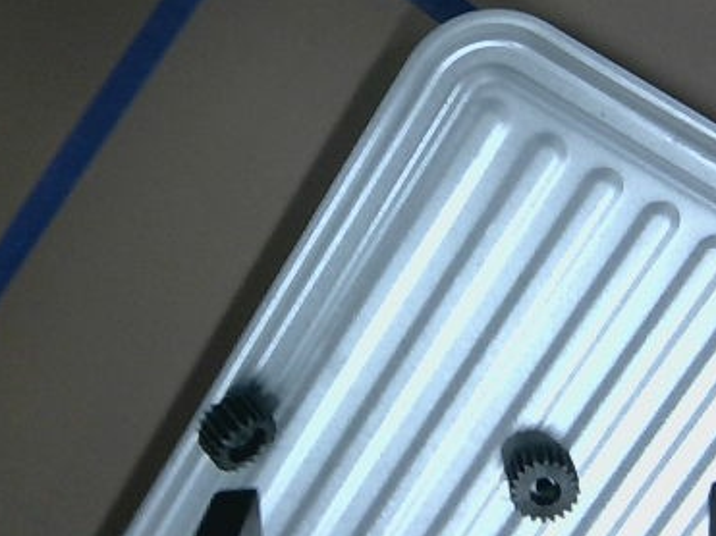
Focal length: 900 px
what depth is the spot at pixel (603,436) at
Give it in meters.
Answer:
0.283 meters
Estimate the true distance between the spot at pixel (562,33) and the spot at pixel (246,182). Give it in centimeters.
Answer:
10.4 centimeters
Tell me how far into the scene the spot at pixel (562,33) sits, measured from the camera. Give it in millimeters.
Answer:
247 millimeters
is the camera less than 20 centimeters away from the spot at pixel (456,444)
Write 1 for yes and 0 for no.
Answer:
0
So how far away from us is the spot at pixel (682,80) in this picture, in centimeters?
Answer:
25.5 centimeters
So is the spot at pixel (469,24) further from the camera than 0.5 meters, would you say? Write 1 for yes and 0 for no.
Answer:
0
